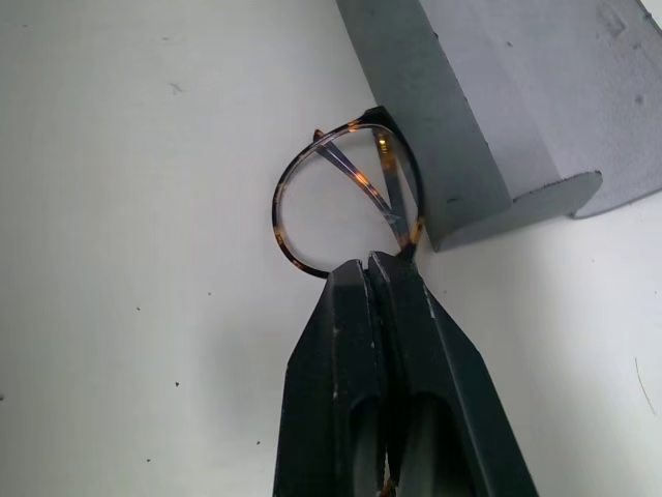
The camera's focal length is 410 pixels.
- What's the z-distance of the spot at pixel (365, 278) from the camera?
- 8.3 cm
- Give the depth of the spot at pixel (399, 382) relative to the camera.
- 6.1 cm
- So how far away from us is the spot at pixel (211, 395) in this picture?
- 11.1 cm
